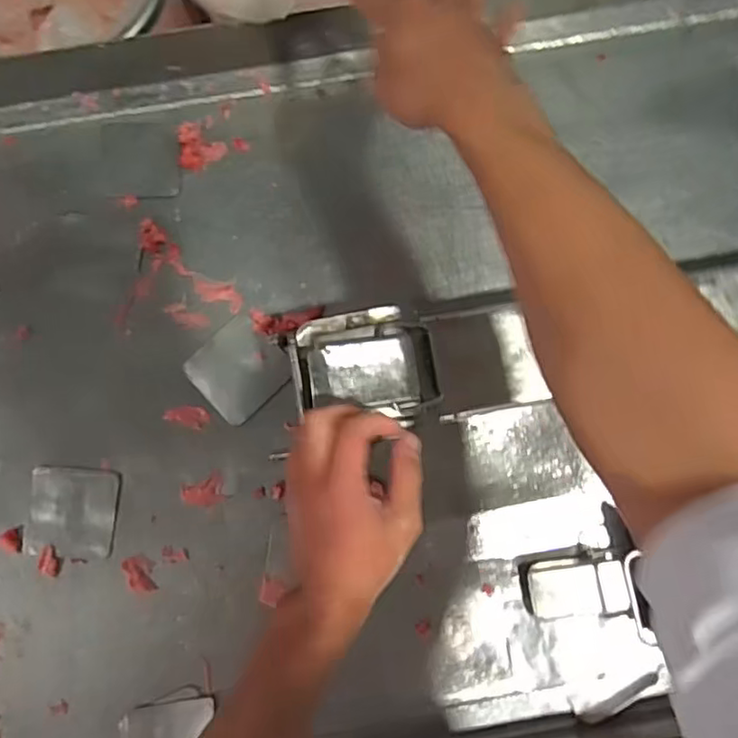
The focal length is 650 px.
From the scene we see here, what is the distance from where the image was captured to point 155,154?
68.0 cm

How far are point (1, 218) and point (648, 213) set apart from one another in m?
0.672

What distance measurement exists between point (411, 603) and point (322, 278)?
1.129 ft

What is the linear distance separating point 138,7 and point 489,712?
2.685ft

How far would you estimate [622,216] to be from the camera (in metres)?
0.321

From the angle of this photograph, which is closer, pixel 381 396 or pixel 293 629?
pixel 293 629

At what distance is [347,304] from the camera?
66.8cm

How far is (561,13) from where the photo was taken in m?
0.681

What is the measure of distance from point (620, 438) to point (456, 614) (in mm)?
406

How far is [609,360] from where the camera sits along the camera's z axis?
303mm

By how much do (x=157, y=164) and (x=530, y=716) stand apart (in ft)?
2.198

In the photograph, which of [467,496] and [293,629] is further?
[467,496]

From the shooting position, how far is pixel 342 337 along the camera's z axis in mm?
528

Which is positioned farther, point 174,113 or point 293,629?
point 174,113

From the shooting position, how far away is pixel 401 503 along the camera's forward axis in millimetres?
438

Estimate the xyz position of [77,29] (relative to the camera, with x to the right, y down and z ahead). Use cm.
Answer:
(-32.6, -37.9, 72.2)

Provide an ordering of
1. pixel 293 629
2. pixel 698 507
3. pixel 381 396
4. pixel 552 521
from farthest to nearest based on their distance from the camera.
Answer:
pixel 552 521 → pixel 381 396 → pixel 293 629 → pixel 698 507

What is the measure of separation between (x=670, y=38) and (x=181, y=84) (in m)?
0.538

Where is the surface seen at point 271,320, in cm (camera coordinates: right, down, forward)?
(-10.0, -4.9, 66.3)

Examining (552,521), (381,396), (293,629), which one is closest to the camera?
(293,629)

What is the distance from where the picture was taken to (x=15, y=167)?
0.675 m

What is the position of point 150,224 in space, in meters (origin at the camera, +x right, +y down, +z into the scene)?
(-0.229, -0.152, 0.678)

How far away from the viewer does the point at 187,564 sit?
2.100ft
